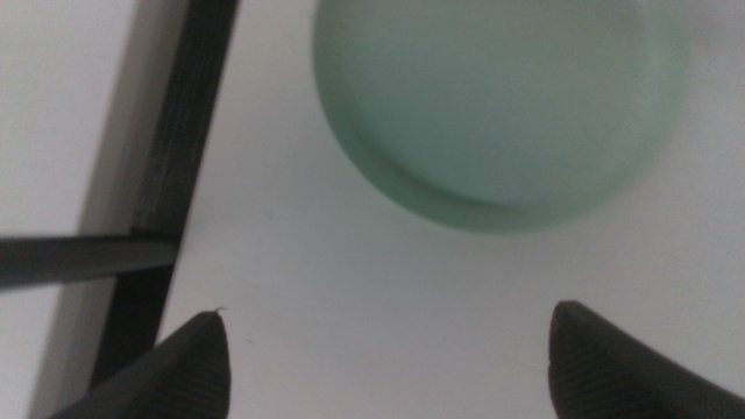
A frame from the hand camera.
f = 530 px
hmm, the mint green bowl at (501, 100)... left of my hand or right?
Answer: right
Give the depth of the mint green bowl at (501, 100) relative to the camera. (in cm)
Answer: roughly 27.7 cm
